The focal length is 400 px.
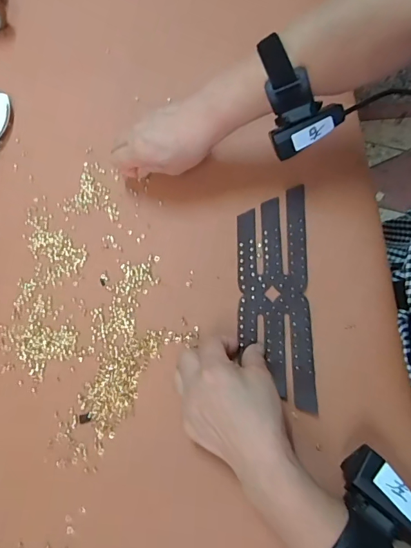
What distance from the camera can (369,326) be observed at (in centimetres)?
41.5

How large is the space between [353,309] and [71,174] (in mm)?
341

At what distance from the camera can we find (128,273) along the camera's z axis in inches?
16.39

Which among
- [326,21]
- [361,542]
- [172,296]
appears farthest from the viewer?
[172,296]

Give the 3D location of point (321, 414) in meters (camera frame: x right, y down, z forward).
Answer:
(0.106, 0.128, 0.368)

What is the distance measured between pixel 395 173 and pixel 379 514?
1091 mm

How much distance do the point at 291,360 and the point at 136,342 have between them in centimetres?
14.9

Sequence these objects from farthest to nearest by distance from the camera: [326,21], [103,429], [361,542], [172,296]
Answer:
[172,296] → [103,429] → [326,21] → [361,542]

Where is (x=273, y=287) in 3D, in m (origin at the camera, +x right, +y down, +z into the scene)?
(0.067, 0.013, 0.401)

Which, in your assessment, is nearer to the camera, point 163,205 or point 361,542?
point 361,542

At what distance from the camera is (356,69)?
1.081ft

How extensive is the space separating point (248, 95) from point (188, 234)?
0.480 feet

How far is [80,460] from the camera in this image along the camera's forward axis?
0.36 metres

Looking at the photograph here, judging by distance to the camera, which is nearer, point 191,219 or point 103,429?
point 103,429

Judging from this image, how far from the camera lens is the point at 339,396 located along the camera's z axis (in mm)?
380

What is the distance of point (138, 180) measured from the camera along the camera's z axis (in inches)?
17.63

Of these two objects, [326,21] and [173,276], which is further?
[173,276]

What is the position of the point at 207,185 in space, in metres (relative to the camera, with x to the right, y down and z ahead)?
(0.002, -0.097, 0.445)

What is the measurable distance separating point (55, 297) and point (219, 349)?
0.19 m

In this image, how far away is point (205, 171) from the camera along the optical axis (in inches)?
17.70

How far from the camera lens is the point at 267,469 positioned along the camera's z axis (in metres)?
0.29

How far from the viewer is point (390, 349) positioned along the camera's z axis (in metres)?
0.40

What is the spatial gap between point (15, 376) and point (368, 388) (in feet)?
1.11
